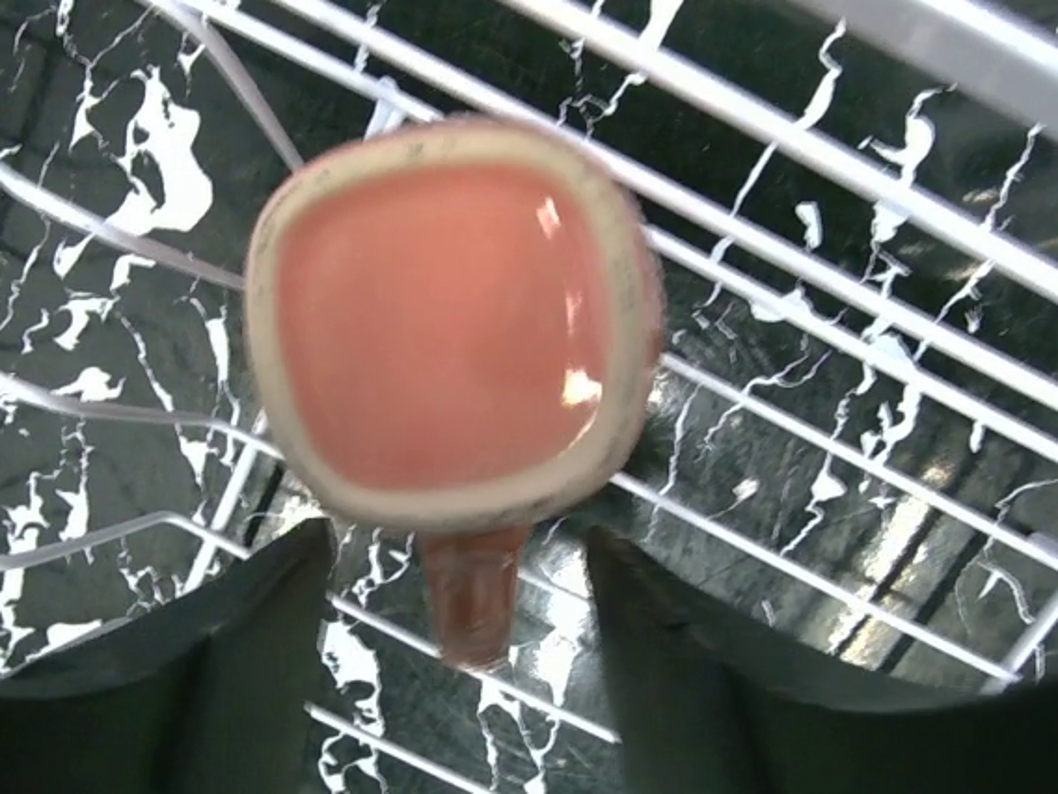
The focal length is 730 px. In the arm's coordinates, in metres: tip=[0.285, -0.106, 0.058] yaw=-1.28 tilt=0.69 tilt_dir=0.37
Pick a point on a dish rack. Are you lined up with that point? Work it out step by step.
Dish rack: at (976, 51)
Spot straight below the gripper: (459, 548)
Error right in the image ~ 0.117 m
Error up in the image ~ 0.109 m
Image right, in the arm's axes = (cos(yaw), sin(yaw)) = (cos(-1.28), sin(-1.28)) = (0.287, -0.958)
Image up, in the arm's axes = (-sin(yaw), cos(yaw)) = (0.958, 0.287)
Move = error right * image right + error up * image up = 0.117 * (0.287, -0.958) + 0.109 * (0.958, 0.287) = (0.138, -0.081) m
Goal = tip + move = (0.285, -0.106) + (0.138, -0.081) = (0.423, -0.187) m
Length of the move = sqrt(0.138**2 + (-0.081)**2) = 0.160 m
Lined up (within 0.02 m)? 0.160 >= 0.02, so no
